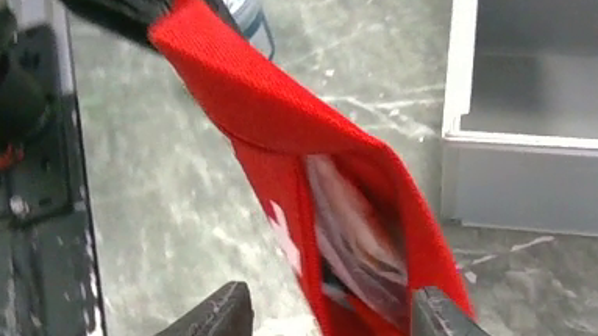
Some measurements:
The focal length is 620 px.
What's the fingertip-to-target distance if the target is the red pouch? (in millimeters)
47 mm
